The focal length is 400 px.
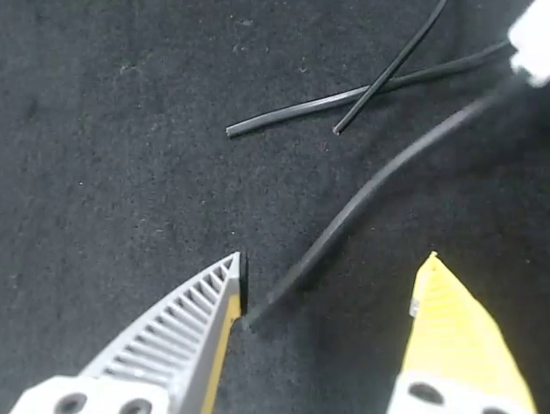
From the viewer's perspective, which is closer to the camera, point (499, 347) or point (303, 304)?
point (499, 347)

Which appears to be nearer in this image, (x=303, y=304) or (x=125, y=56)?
(x=303, y=304)

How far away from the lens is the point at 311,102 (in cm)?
16.8

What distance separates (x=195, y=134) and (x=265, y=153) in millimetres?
32

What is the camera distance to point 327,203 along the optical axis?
0.521 feet

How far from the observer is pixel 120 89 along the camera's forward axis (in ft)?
0.59

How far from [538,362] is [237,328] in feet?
0.35

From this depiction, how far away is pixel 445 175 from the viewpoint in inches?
6.14

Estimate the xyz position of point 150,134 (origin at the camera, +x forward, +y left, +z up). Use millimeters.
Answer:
(174, 55, 32)

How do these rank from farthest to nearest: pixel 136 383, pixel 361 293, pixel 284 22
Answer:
pixel 284 22, pixel 361 293, pixel 136 383

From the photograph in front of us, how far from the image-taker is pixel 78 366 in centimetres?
15.6

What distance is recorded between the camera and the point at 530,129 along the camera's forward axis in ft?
0.51

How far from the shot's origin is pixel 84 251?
0.545 ft

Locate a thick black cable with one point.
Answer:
[378,186]

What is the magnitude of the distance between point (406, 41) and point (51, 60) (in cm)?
16.6

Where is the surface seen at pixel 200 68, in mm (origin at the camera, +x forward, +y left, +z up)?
(179, 34, 63)

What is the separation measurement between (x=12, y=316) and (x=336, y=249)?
137 mm

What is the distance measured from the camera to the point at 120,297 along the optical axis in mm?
160
